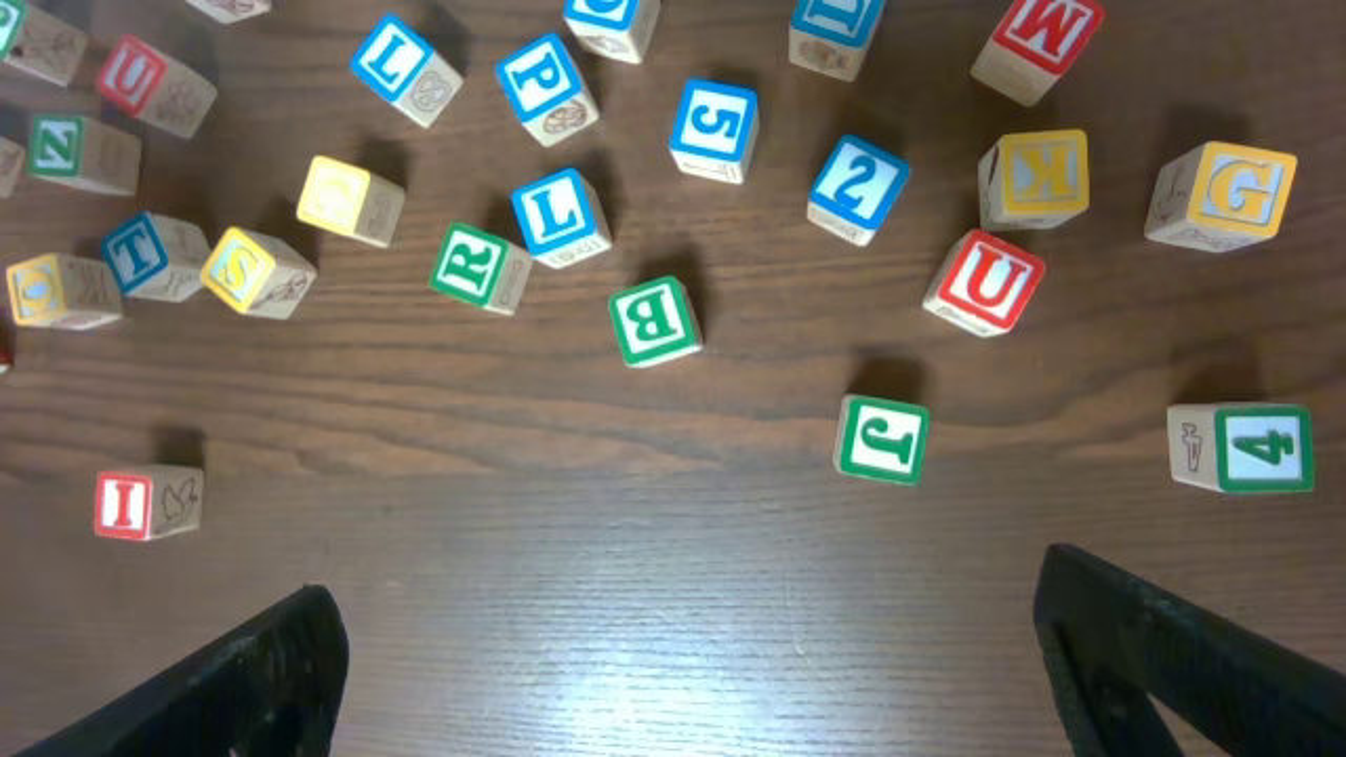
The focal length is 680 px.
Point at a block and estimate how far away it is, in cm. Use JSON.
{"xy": [1241, 444], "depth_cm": 24.0}
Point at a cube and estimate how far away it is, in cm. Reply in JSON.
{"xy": [1222, 190], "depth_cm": 24.2}
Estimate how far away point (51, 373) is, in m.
0.359
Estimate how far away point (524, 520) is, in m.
0.315
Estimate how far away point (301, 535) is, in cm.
33.3
